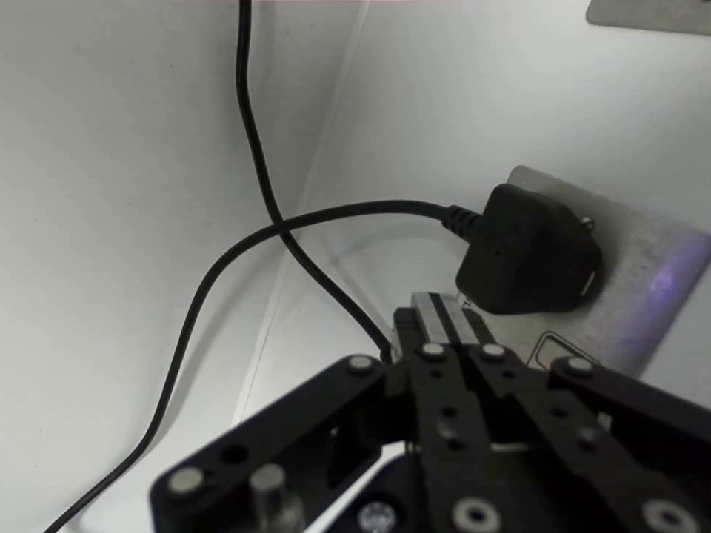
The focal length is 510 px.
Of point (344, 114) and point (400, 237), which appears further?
point (344, 114)

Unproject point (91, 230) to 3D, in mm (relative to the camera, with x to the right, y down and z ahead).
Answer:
(-161, -22, 303)

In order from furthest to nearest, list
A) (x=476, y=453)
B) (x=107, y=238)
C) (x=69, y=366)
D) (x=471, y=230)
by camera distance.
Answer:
(x=69, y=366)
(x=107, y=238)
(x=471, y=230)
(x=476, y=453)

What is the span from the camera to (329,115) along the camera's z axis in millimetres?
349

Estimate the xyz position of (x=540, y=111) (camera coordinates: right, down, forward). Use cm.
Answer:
(7.9, -6.7, 22.1)

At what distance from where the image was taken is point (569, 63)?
21.2cm

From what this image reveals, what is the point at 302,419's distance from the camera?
0.100 m

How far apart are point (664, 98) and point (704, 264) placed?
0.060 m

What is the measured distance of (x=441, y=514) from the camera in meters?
0.071

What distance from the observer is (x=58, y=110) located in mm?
267

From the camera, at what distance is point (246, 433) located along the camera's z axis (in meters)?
0.096

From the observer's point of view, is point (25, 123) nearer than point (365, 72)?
Yes

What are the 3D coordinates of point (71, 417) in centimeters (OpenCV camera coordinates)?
(-20.2, 10.8, 35.2)

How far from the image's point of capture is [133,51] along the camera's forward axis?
0.273 metres

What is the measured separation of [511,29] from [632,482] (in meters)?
0.214

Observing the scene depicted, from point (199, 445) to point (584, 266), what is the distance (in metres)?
0.352

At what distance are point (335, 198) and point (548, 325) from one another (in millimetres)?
174

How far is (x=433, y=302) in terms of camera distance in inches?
6.28

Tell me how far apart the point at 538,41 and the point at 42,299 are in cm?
30.8

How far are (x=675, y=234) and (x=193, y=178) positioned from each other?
0.857 ft

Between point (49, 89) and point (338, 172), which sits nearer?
point (49, 89)

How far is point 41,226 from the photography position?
0.287 metres

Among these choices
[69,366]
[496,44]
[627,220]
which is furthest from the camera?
[69,366]
